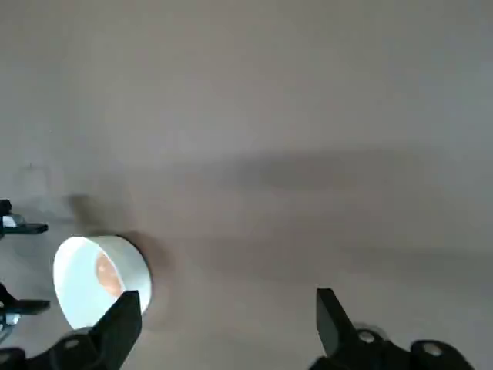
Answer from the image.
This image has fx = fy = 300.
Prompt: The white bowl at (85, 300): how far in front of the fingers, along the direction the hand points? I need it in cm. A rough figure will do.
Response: about 21 cm

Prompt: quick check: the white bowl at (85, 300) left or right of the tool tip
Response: left

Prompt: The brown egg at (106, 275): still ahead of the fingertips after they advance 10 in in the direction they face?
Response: no

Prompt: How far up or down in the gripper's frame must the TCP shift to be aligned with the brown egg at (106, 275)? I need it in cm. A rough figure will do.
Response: down by 8 cm

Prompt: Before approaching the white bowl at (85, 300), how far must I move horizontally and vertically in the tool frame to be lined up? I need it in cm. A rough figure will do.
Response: left by 20 cm, then down by 12 cm

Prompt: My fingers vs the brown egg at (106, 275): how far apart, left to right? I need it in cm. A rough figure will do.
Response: left by 17 cm

